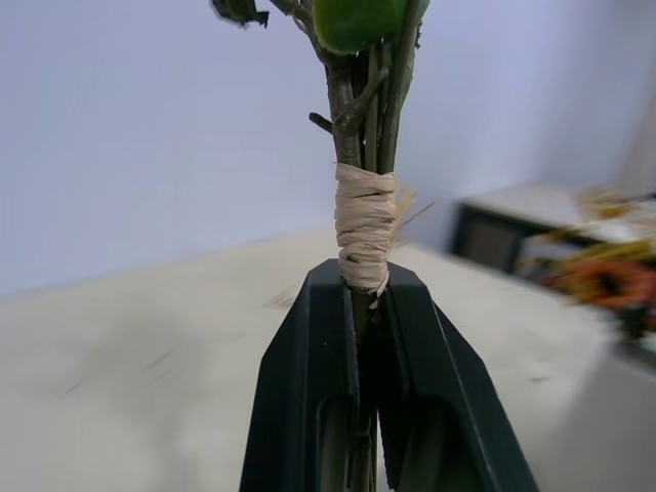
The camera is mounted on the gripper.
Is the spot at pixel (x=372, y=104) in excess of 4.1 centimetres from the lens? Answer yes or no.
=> yes
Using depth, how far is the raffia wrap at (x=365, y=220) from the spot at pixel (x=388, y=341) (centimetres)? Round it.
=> 2 centimetres
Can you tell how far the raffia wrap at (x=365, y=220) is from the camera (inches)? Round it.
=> 3 inches
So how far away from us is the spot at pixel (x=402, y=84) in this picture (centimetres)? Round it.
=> 7 centimetres
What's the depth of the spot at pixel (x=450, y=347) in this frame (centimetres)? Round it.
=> 6 centimetres
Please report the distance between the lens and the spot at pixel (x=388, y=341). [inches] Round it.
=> 3 inches
